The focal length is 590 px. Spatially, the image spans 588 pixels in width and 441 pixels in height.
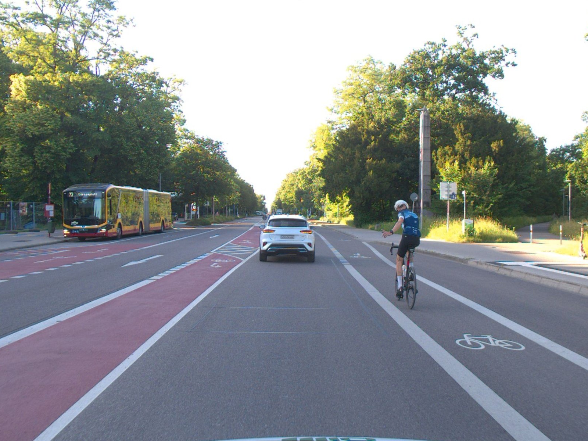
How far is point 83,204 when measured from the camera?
34202mm

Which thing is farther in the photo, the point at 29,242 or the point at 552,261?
the point at 29,242

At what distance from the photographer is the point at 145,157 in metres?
53.9

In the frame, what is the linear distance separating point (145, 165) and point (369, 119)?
25081mm

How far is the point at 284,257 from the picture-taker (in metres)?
18.2

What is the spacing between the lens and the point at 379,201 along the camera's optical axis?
70.2 metres

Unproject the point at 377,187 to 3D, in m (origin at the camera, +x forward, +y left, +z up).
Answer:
(60.23, -8.48, 3.19)

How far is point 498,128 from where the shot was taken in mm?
59824

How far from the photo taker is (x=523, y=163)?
59.7 m

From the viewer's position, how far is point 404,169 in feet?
203

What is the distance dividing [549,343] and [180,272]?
1023 centimetres

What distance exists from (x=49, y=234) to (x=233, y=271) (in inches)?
1141

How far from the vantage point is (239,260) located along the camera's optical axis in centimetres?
2008

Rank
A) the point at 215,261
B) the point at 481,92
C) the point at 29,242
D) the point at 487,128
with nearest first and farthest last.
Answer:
1. the point at 215,261
2. the point at 29,242
3. the point at 487,128
4. the point at 481,92

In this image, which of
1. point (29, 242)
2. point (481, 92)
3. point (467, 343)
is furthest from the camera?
point (481, 92)

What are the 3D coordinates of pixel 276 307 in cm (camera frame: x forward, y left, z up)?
(991, 29, -138)

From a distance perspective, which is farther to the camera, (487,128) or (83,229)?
(487,128)

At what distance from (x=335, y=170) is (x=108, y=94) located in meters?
23.6

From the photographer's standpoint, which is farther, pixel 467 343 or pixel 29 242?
pixel 29 242

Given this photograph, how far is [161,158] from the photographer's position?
181 ft

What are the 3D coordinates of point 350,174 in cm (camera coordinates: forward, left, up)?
(6098, -581, 454)

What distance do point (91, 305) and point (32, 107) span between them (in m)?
46.1

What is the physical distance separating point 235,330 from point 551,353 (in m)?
3.93
